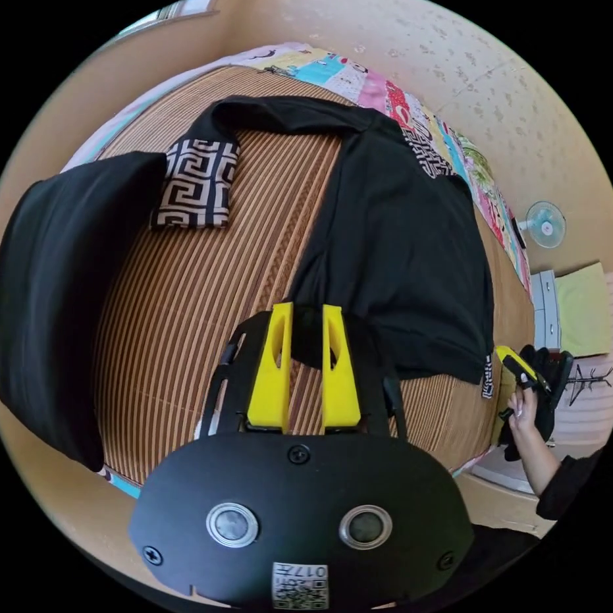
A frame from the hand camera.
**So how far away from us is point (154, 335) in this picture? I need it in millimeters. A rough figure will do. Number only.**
156

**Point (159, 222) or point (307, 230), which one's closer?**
point (159, 222)

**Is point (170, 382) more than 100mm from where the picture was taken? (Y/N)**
Y

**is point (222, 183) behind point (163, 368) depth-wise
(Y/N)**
Y

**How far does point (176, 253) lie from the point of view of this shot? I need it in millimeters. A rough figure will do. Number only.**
173

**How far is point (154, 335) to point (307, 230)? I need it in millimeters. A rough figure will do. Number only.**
220

